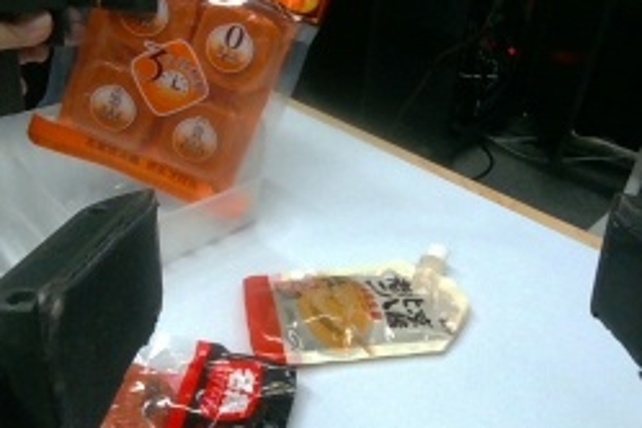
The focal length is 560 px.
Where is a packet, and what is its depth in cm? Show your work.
Position in the image: (385, 310)
Edges: (251, 330), (462, 295)
Apparent span = sqrt((462 - 251)**2 + (330 - 295)**2) = 214 px
Actual span ~ 16.0 cm
Distance from the camera = focal length * actual span / apparent span = 560 * 16.0 / 214 = 41.9 cm
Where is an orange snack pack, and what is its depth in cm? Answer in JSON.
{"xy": [184, 70], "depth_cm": 42.9}
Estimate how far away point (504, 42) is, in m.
2.063
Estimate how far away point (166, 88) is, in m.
0.431
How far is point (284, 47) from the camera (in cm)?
44.4
